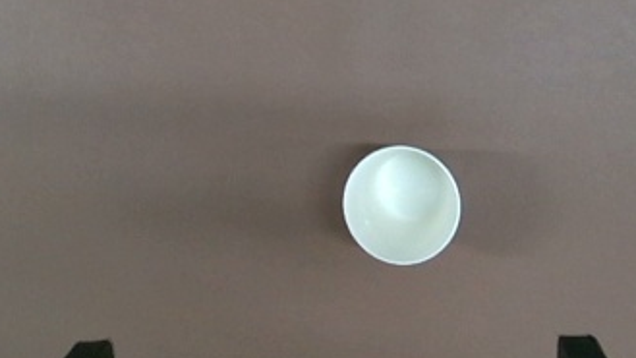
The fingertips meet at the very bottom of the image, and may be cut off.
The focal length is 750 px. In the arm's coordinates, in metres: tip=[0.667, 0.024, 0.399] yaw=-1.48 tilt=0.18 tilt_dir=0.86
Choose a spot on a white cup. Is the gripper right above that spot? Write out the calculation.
White cup: at (401, 198)
Where the gripper would land: (430, 171)
Offset right in the image ≈ -0.023 m
Offset up in the image ≈ -0.022 m
Image right, in the arm's axes = (cos(yaw), sin(yaw)) = (cos(-1.48), sin(-1.48)) = (0.091, -0.996)
Image up, in the arm's axes = (-sin(yaw), cos(yaw)) = (0.996, 0.091)
Move = offset right * image right + offset up * image up = -0.023 * (0.091, -0.996) + (-0.022) * (0.996, 0.091) = (-0.024, 0.021) m
Goal = tip + move = (0.667, 0.024) + (-0.024, 0.021) = (0.643, 0.045) m
Distance to move = sqrt((-0.024)^2 + 0.021^2) = 0.032 m
Lined up (within 0.02 m)? 0.032 >= 0.02, so no
